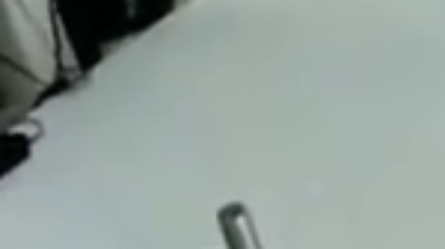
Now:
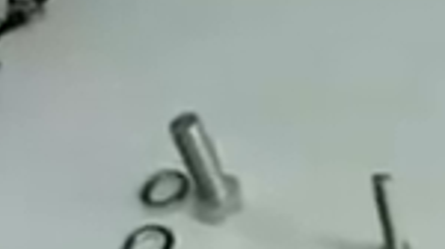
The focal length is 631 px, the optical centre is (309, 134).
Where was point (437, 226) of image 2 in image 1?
out of view
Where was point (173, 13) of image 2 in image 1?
[219, 94]
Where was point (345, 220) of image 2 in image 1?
out of view
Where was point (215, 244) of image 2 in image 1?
out of view
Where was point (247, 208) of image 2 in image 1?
out of view
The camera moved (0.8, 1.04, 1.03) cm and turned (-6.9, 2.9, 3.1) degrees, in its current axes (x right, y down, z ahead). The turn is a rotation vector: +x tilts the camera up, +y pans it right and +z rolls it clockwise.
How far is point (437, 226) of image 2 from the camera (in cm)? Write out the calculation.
Same point in image 1: out of view, so can't triangulate
Depth ~ 33.6 cm
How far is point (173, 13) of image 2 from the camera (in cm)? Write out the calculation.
Same point in image 1: (219, 94)
Lens distortion: small
Without the rotation = (219, 94) rotated by (6.9, -2.9, -3.1) degrees = (180, 22)
Parallax in y = 22 - 13 = 9 px, too small to triangulate
Depth ~ 60.3 cm
